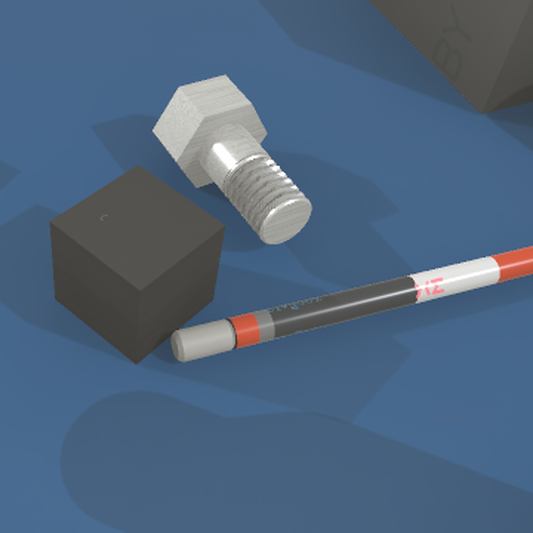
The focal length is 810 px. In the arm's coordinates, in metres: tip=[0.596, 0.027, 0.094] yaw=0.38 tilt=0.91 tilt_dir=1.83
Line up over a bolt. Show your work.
Bolt: at (231, 156)
Going straight down, the gripper lands: below the image
Gap right in the image ≈ -0.006 m
Gap up in the image ≈ 0.096 m
Image right, in the arm's axes = (cos(yaw), sin(yaw)) = (cos(0.38), sin(0.38)) = (0.929, 0.371)
Image up, in the arm's axes = (-sin(yaw), cos(yaw)) = (-0.371, 0.929)
Move = gap right × image right + gap up × image up = -0.006 × (0.929, 0.371) + 0.096 × (-0.371, 0.929) = (-0.041, 0.087) m
Goal = tip + move = (0.596, 0.027) + (-0.041, 0.087) = (0.555, 0.114) m
Length of the move = √((-0.041)² + 0.087²) = 0.096 m
Lined up before moving (within 0.02 m)? 0.096 ≥ 0.02, so no
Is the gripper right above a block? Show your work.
Block: at (135, 261)
Going straight down, the gripper lands: below the image
Gap right in the image ≈ -0.027 m
Gap up in the image ≈ 0.051 m
Image right, in the arm's axes = (cos(yaw), sin(yaw)) = (cos(0.38), sin(0.38)) = (0.929, 0.371)
Image up, in the arm's axes = (-sin(yaw), cos(yaw)) = (-0.371, 0.929)
Move = gap right × image right + gap up × image up = -0.027 × (0.929, 0.371) + 0.051 × (-0.371, 0.929) = (-0.044, 0.037) m
Goal = tip + move = (0.596, 0.027) + (-0.044, 0.037) = (0.552, 0.064) m
Length of the move = √((-0.044)² + 0.037²) = 0.057 m
Lined up (within 0.02 m)? 0.057 ≥ 0.02, so no
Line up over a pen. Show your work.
Pen: at (384, 296)
Going straight down, the gripper lands: below the image
Gap right in the image ≈ 0.033 m
Gap up in the image ≈ 0.063 m
Image right, in the arm's axes = (cos(yaw), sin(yaw)) = (cos(0.38), sin(0.38)) = (0.929, 0.371)
Image up, in the arm's axes = (-sin(yaw), cos(yaw)) = (-0.371, 0.929)
Move = gap right × image right + gap up × image up = 0.033 × (0.929, 0.371) + 0.063 × (-0.371, 0.929) = (0.007, 0.071) m
Goal = tip + move = (0.596, 0.027) + (0.007, 0.071) = (0.603, 0.098) m
Length of the move = √(0.007² + 0.071²) = 0.071 m
Lined up before moving (within 0.02 m)? 0.071 ≥ 0.02, so no
